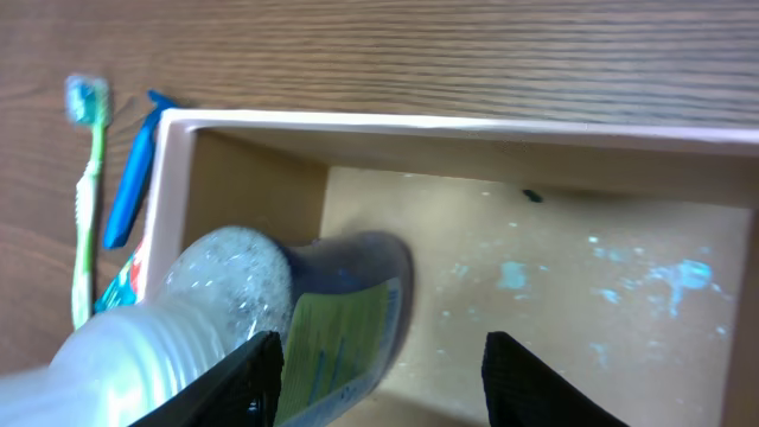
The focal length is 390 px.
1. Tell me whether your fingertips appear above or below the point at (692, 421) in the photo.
Above.
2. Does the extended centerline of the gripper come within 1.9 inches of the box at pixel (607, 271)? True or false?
False.
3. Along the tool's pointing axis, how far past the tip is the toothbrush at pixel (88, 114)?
8.0 inches.
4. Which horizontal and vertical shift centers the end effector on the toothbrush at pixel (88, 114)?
Left 8.2 inches; up 0.8 inches.
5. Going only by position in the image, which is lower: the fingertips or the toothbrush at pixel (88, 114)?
The fingertips.
